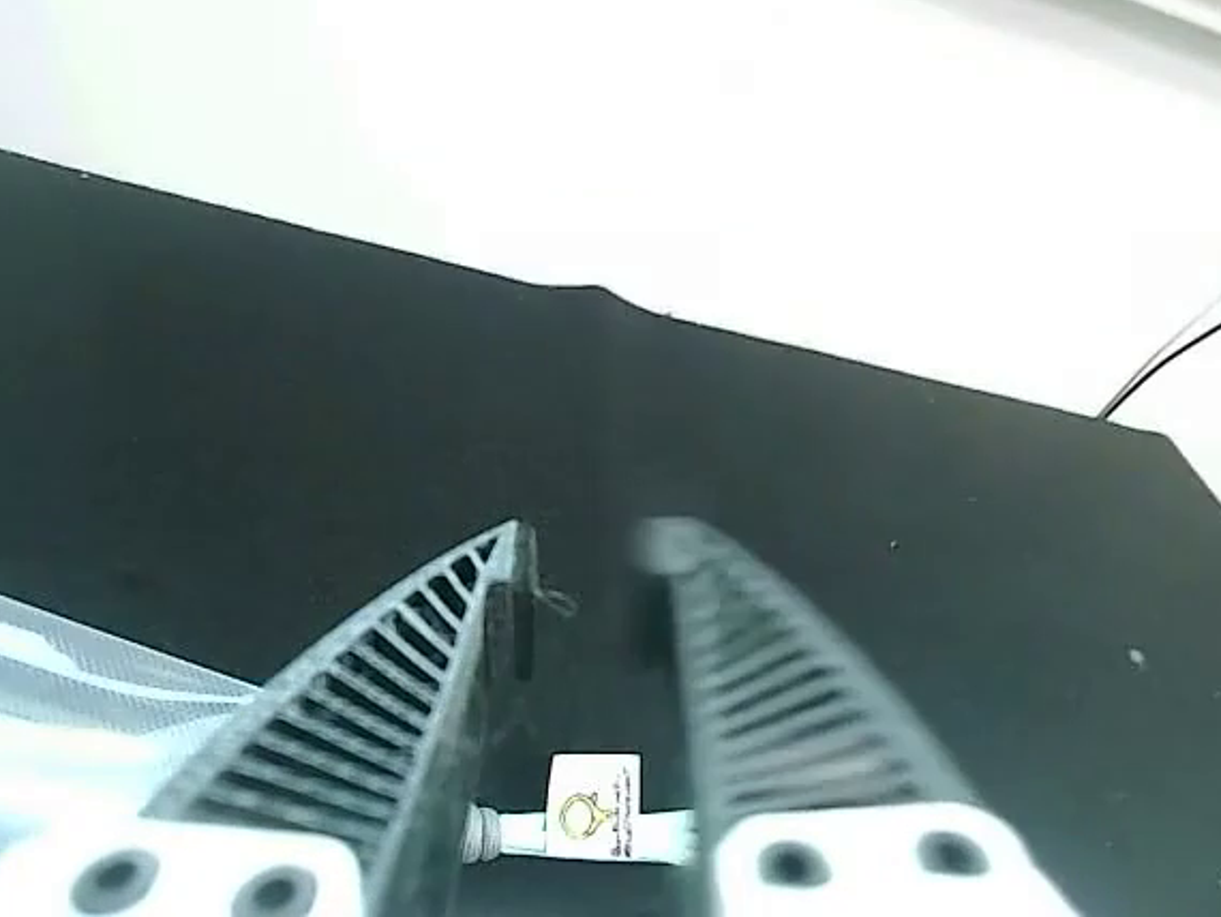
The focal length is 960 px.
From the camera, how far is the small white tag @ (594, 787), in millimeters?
approx. 284 mm

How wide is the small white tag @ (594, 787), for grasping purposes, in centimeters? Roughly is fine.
approx. 3 cm

